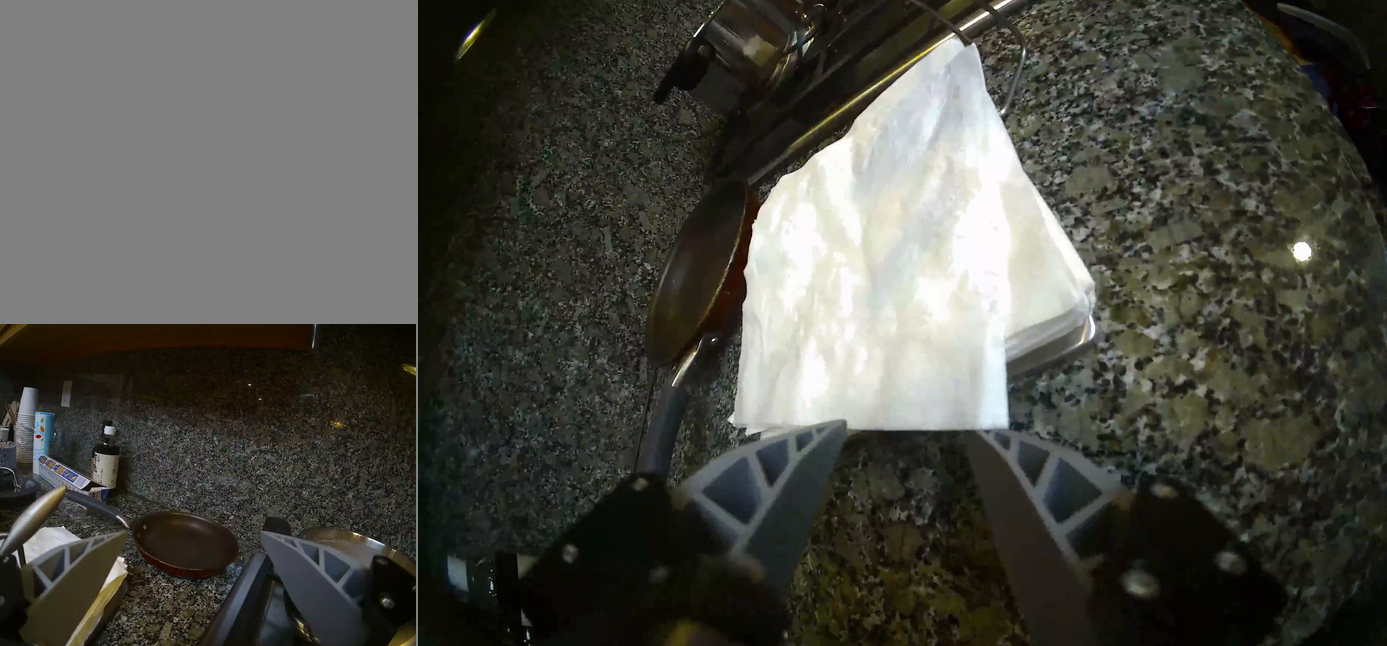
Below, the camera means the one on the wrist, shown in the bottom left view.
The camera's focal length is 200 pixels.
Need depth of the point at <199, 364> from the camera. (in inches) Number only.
18.9
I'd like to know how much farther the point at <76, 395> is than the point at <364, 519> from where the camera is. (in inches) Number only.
12.2
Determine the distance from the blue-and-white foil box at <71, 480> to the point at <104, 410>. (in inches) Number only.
12.1
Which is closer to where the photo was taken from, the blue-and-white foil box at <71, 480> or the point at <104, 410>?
blue-and-white foil box at <71, 480>
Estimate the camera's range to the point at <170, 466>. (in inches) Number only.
22.0
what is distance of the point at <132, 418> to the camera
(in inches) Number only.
23.3
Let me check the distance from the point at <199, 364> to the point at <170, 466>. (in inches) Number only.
11.2
